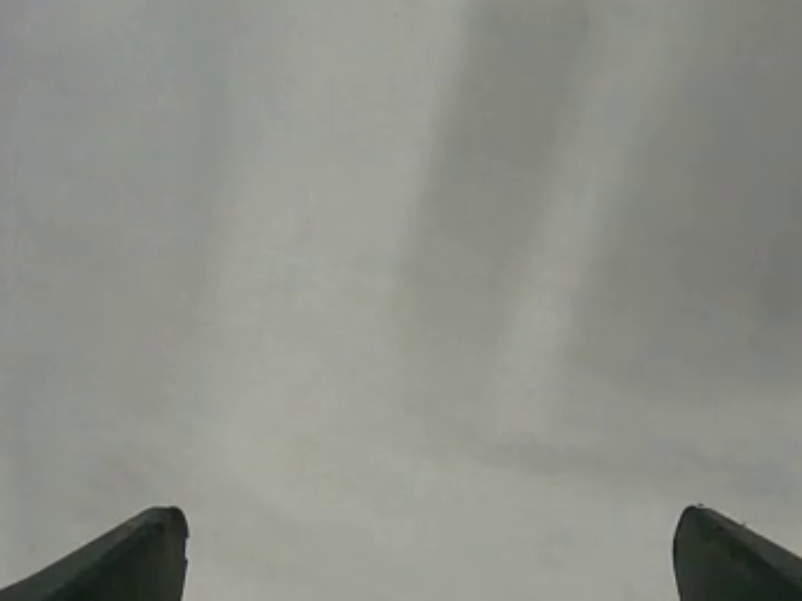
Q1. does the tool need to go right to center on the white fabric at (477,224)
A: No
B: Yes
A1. B

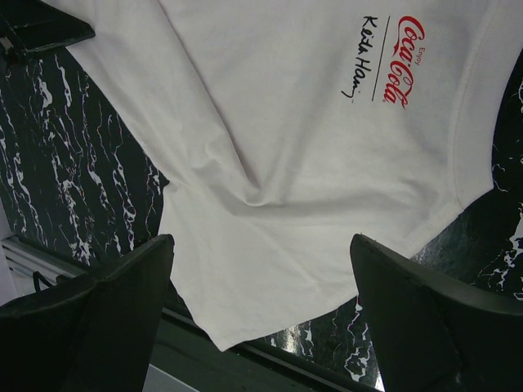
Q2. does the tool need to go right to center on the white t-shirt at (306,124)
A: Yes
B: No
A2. A

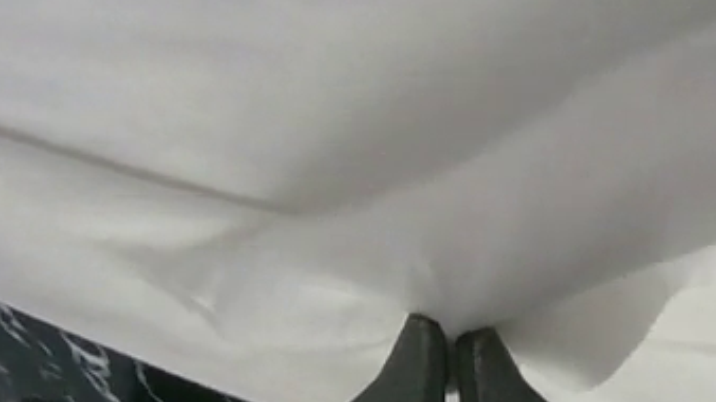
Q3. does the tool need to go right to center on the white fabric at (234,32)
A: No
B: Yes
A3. A

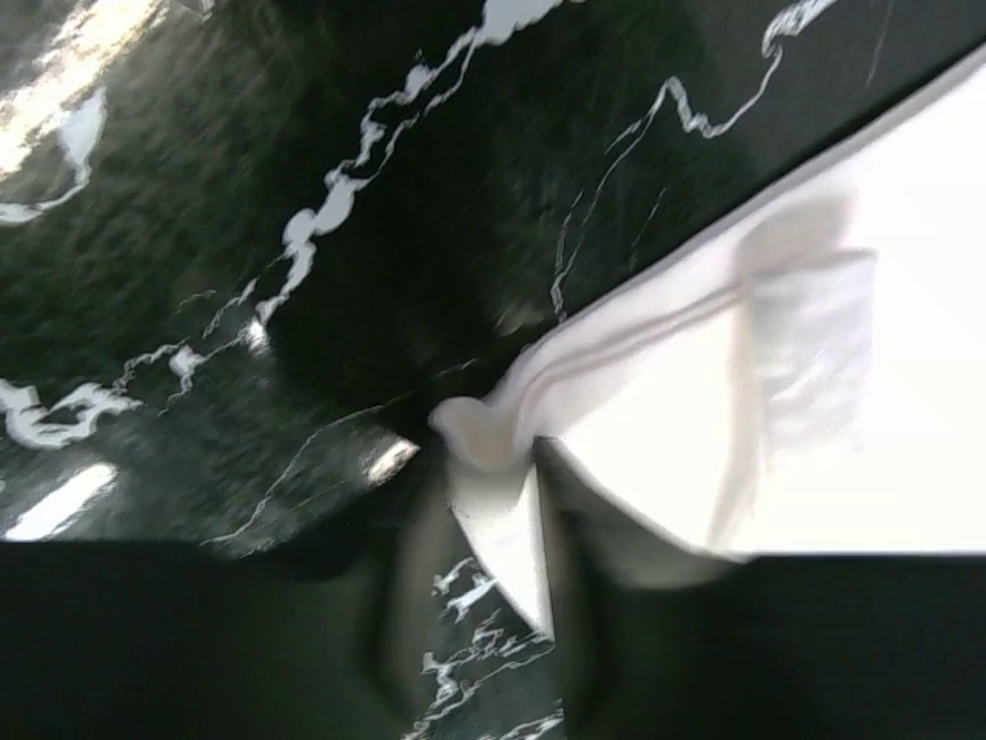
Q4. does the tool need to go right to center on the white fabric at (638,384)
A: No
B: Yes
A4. B

